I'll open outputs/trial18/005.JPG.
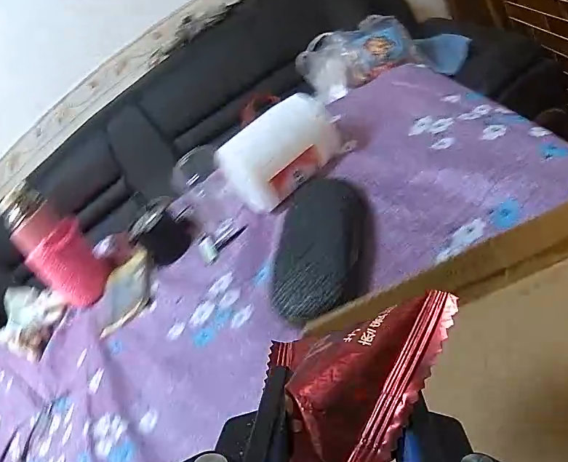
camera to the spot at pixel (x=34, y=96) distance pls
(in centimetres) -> about 147.0 centimetres
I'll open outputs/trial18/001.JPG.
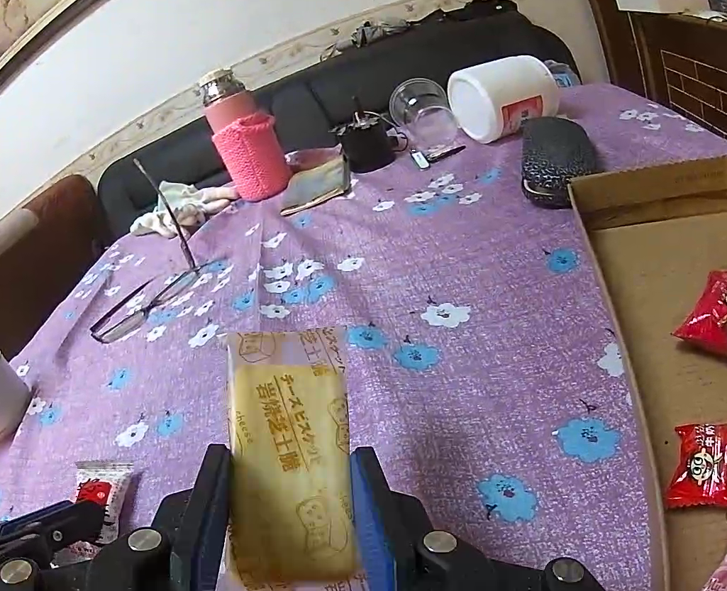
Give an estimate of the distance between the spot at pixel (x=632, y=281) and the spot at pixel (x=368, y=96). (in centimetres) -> about 131.8 centimetres
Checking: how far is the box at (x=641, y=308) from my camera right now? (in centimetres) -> about 19.9 centimetres
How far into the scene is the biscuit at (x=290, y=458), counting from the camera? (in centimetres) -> about 11.2 centimetres
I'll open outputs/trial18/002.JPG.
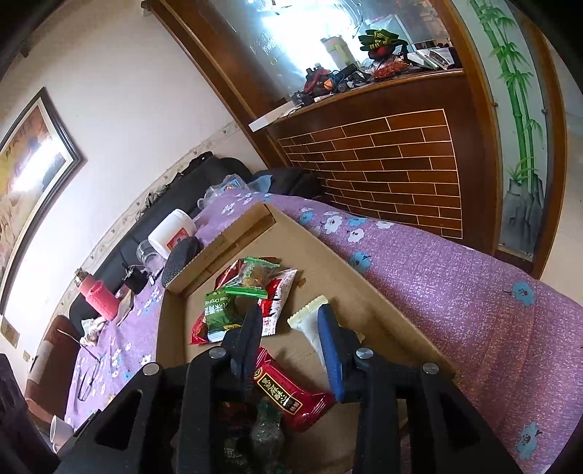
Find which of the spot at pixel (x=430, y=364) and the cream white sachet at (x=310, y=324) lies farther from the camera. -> the cream white sachet at (x=310, y=324)
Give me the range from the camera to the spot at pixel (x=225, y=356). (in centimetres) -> about 7.7 centimetres
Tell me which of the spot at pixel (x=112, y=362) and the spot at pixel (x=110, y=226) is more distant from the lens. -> the spot at pixel (x=110, y=226)
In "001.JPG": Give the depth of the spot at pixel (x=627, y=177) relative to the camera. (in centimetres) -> about 23.8 centimetres
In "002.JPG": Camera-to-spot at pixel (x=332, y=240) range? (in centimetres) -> about 22.6 centimetres
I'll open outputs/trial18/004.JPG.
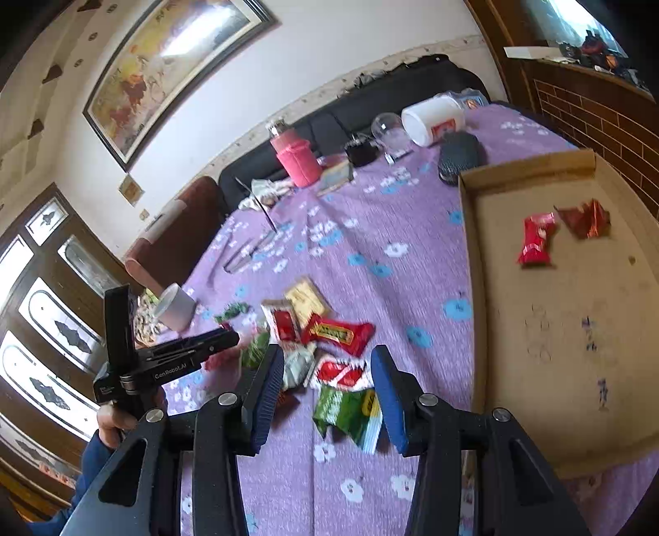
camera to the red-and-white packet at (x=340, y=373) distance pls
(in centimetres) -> about 20.3 centimetres
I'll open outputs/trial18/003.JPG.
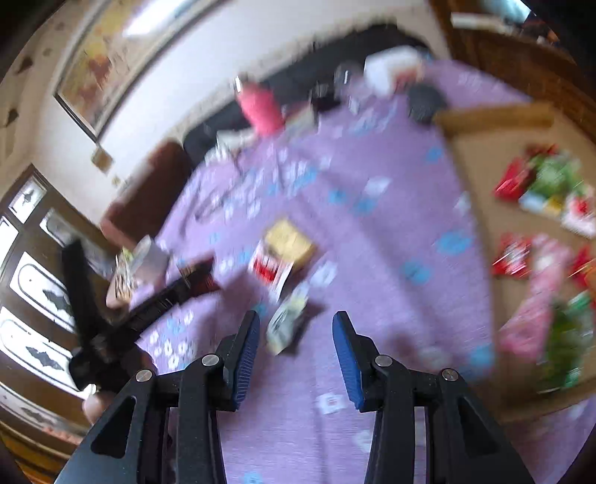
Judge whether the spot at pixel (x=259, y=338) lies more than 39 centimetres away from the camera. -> no
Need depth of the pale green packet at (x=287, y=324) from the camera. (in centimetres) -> about 18.6 centimetres
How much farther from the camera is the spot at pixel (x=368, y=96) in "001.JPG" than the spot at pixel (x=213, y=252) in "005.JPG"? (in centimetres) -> 87.4 centimetres
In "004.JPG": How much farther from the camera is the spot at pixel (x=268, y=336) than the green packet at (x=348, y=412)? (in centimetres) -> about 10.6 centimetres
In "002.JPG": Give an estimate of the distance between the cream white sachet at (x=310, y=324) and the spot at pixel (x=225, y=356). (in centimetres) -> about 8.4 centimetres
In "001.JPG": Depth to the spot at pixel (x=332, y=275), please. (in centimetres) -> about 31.8 centimetres
